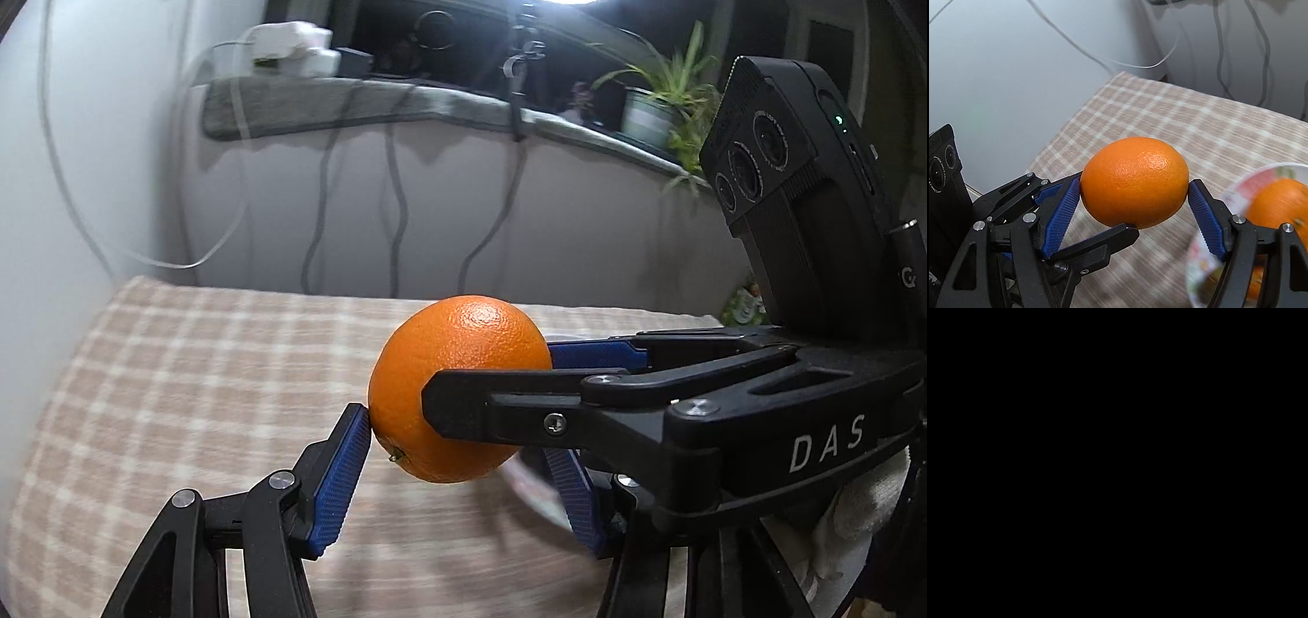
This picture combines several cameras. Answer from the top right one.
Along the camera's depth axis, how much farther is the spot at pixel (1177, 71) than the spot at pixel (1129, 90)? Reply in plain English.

The spot at pixel (1177, 71) is farther by 148 mm.

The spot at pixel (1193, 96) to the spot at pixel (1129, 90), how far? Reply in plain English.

roughly 140 mm

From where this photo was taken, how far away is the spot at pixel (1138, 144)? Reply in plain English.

The spot at pixel (1138, 144) sits about 108 mm away.

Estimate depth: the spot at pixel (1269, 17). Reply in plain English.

The depth is 189 mm.

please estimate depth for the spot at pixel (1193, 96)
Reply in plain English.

I'd estimate 274 mm.

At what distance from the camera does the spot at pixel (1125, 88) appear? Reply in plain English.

376 mm.

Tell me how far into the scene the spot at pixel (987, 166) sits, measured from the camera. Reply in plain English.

It's 322 mm away.

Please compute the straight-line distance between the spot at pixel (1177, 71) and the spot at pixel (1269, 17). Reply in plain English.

Best guess: 340 mm.

